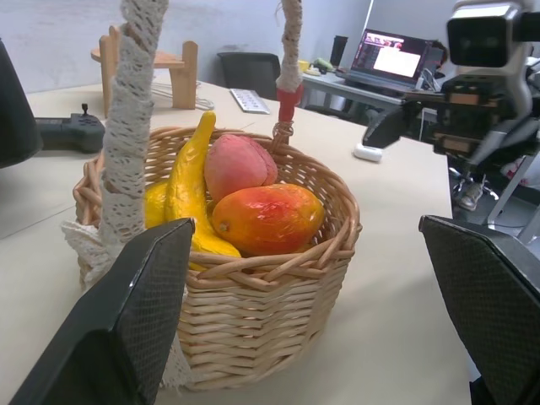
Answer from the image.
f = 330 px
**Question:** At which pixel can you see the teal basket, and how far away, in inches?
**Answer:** No teal basket in view, so I can't say.

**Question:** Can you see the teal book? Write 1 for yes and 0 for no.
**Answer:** 0

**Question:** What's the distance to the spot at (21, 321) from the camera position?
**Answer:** 9.1 inches

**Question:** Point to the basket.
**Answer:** (253, 311)

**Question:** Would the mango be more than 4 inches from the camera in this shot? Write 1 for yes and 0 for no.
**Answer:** 1

